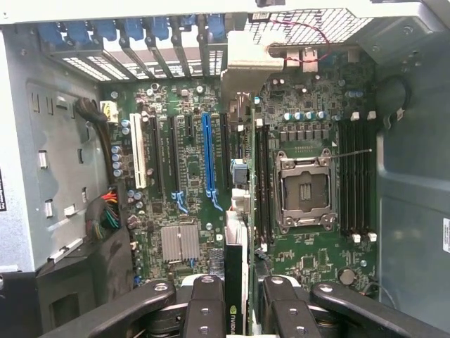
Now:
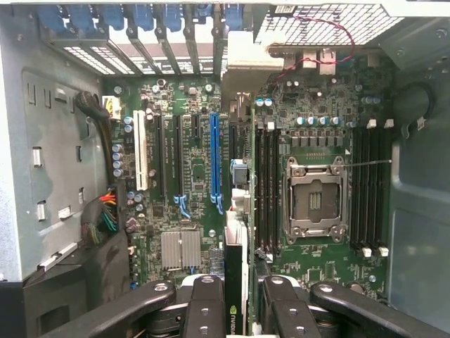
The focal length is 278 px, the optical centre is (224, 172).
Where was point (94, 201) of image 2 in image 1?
[97, 199]
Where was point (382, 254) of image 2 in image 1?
[371, 239]
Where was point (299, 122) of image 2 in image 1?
[287, 117]
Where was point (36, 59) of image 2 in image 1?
[38, 71]
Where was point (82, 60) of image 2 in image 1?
[80, 69]
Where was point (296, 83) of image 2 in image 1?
[282, 81]
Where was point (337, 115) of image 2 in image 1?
[322, 109]
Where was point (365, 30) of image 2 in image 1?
[341, 29]
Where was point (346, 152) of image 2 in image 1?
[333, 144]
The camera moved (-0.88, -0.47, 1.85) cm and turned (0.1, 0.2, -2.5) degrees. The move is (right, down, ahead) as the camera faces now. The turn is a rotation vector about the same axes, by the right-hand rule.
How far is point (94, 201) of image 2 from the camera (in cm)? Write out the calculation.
In image 1: (97, 199)
Lens distortion: small
Corrected for the turn = (97, 199) rotated by (-0.1, -0.2, 2.5) degrees = (95, 194)
Disparity in y = 194 - 201 = -7 px, too small to triangulate
Depth by eye ≈ 26.3 cm
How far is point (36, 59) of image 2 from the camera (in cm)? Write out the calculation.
In image 1: (38, 71)
Lens distortion: small
Corrected for the turn = (38, 71) rotated by (-0.1, -0.2, 2.5) degrees = (41, 63)
Disparity in x = 41 - 36 = 5 px, too small to triangulate
Depth by eye ≈ 19.2 cm
